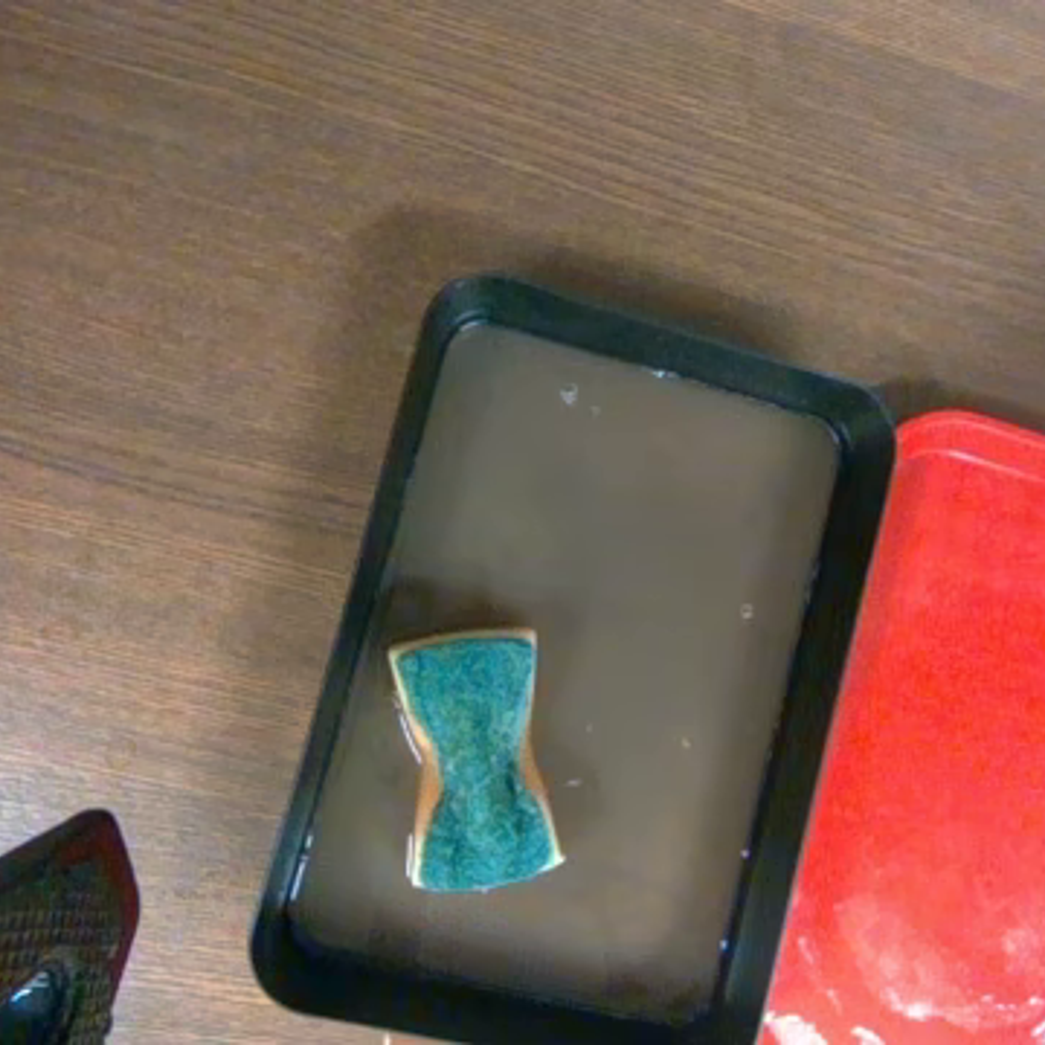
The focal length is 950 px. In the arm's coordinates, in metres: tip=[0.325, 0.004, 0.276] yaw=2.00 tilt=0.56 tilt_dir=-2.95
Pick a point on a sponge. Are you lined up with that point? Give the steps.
Sponge: at (480, 846)
Where the gripper would land: (494, 675)
Offset right in the image ≈ -0.004 m
Offset up in the image ≈ -0.062 m
Image right, in the arm's axes = (cos(yaw), sin(yaw)) = (cos(2.00), sin(2.00)) = (-0.416, 0.909)
Image up, in the arm's axes = (-sin(yaw), cos(yaw)) = (-0.909, -0.416)
Move = offset right × image right + offset up × image up = -0.004 × (-0.416, 0.909) + (-0.062) × (-0.909, -0.416) = (0.058, 0.022) m
New position = tip + move = (0.325, 0.004) + (0.058, 0.022) = (0.383, 0.026) m
Distance to move = √(0.058² + 0.022²) = 0.062 m
Lined up (within 0.02 m)? 0.062 ≥ 0.02, so no
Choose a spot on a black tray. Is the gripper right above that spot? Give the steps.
Black tray: at (320, 982)
Where the gripper would land: (494, 675)
Offset right in the image ≈ -0.061 m
Offset up in the image ≈ -0.111 m
Image right, in the arm's axes = (cos(yaw), sin(yaw)) = (cos(2.00), sin(2.00)) = (-0.416, 0.909)
Image up, in the arm's axes = (-sin(yaw), cos(yaw)) = (-0.909, -0.416)
Move = offset right × image right + offset up × image up = -0.061 × (-0.416, 0.909) + (-0.111) × (-0.909, -0.416) = (0.126, -0.009) m
New position = tip + move = (0.325, 0.004) + (0.126, -0.009) = (0.451, -0.005) m
Distance to move = √(0.126² + (-0.009)²) = 0.126 m
Lined up (within 0.02 m)? 0.126 ≥ 0.02, so no
